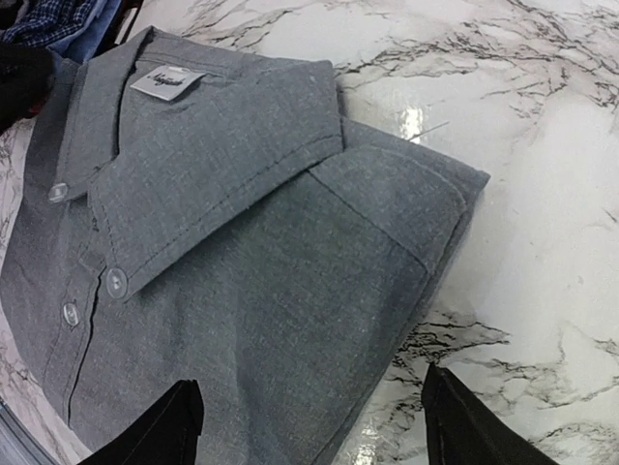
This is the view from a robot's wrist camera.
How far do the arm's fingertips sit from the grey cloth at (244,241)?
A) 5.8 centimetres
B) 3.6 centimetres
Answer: A
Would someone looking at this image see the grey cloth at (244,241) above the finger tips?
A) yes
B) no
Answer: A
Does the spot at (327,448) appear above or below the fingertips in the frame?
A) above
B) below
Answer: B
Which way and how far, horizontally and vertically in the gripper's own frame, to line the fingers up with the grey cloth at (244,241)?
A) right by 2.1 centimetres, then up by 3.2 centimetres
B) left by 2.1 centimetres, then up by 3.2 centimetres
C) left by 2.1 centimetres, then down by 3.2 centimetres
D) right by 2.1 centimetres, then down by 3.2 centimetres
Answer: B
